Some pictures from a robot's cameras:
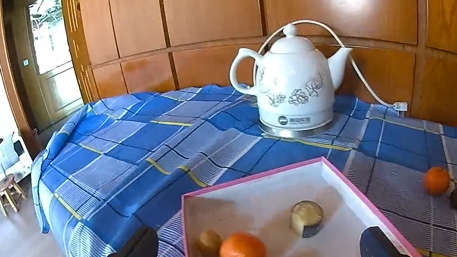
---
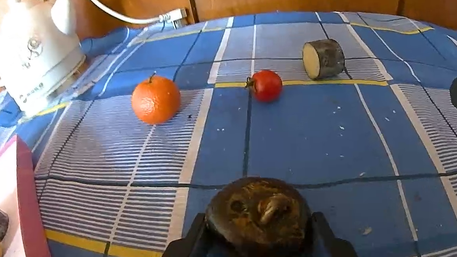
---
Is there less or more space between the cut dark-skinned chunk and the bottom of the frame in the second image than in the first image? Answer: More
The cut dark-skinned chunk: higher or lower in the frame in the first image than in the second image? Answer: Lower
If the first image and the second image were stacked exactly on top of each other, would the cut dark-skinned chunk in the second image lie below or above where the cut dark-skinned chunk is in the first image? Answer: Above
